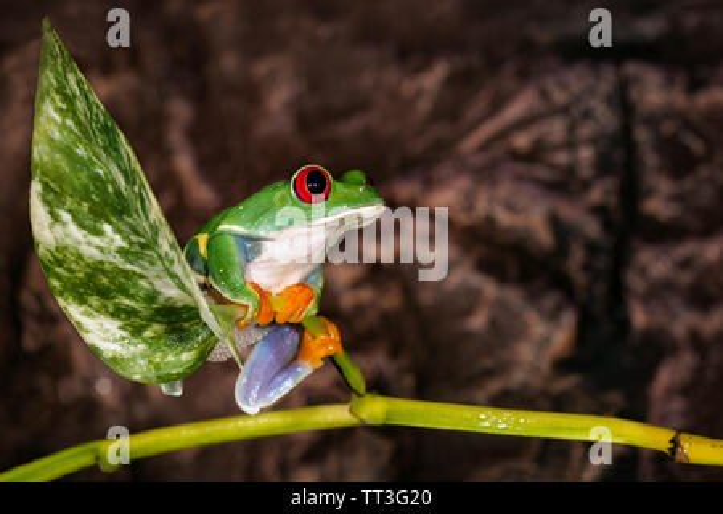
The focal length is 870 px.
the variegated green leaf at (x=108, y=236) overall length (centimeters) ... 8
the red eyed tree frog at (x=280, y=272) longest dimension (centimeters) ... 6
